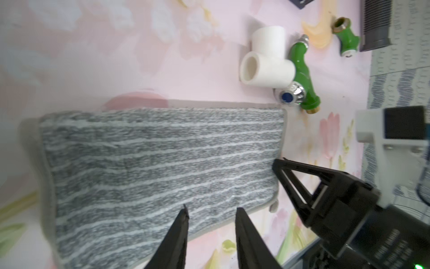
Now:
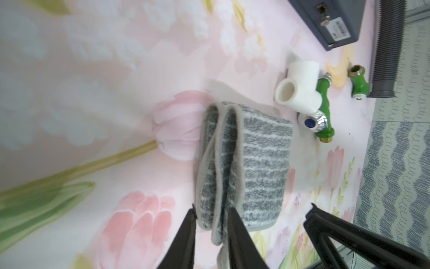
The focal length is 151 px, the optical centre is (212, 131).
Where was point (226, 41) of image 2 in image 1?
[160, 25]
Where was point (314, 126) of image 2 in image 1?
[292, 99]
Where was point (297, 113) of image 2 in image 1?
[273, 89]
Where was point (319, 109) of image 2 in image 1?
[294, 80]
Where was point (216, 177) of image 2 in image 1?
moved
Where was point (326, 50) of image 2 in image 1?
[299, 7]
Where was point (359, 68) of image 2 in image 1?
[344, 20]
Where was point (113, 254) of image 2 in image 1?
out of view
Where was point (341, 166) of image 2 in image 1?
[338, 133]
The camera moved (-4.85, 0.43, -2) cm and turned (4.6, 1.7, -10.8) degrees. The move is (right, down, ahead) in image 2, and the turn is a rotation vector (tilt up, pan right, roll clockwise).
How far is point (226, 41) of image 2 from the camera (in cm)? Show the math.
Match in image 1: (160, 25)
Lens distortion: small, but non-square pixels can throw off triangulation
Depth by eye ≈ 16.0 cm
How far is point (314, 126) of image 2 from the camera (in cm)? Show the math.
Match in image 1: (292, 99)
Lens distortion: small
Without the rotation = (292, 99) rotated by (-4.6, -1.7, 10.8) degrees = (289, 126)
Parallax in x = 289 − 314 = -25 px
Pixels from centre = 289 − 212 = 77 px
Depth = (focal length × move right − pixels from centre × move ahead) ÷ parallax = (151 × (-4.85) − 77 × (-2)) ÷ (-25) = (-732.35 − (-154)) ÷ (-25) = -578.35 ÷ (-25) = 23.1 cm
